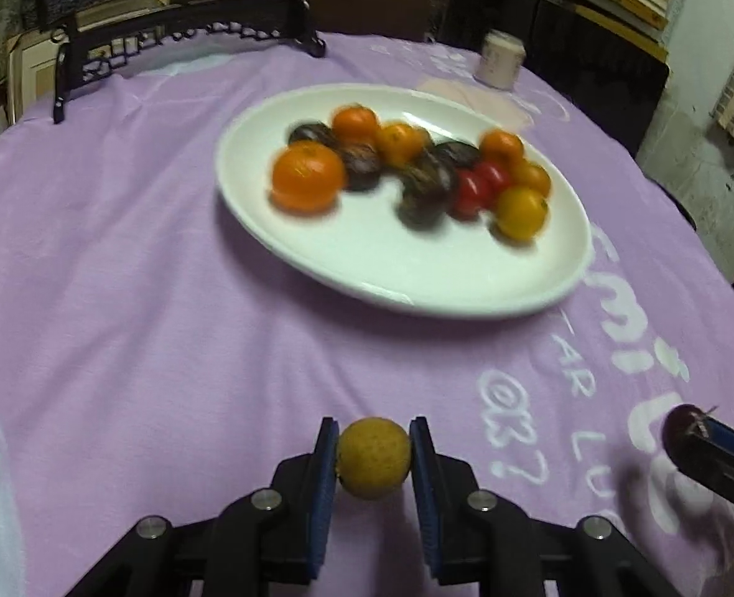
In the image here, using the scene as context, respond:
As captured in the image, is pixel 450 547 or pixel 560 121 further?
pixel 560 121

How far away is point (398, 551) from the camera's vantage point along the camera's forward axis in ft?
0.399

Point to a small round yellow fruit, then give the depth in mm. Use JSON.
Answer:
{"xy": [374, 459], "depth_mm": 103}

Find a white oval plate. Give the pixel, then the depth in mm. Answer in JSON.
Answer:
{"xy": [435, 284], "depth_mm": 207}

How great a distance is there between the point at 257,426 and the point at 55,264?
171 mm

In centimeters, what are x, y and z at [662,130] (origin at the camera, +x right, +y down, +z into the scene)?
(127.2, -77.1, 117.8)

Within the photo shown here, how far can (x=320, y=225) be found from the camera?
0.222m

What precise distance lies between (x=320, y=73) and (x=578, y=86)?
5.111ft

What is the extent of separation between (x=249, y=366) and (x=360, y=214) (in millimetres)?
119

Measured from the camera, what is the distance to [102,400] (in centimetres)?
13.7

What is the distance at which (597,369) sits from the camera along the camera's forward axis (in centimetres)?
19.5

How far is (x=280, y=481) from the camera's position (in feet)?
0.282

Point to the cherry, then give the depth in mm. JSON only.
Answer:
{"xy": [680, 431], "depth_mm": 118}

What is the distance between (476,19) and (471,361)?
3.317 meters

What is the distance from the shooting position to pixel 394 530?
0.127 metres

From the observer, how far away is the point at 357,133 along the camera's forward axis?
273mm

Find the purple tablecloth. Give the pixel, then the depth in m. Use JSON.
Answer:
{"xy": [123, 309], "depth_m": 0.168}

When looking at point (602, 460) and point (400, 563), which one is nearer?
point (400, 563)

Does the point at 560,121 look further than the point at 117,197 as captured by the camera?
Yes

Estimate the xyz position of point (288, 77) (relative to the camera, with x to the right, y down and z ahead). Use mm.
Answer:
(-93, -267, 399)

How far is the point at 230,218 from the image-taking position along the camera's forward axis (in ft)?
0.729
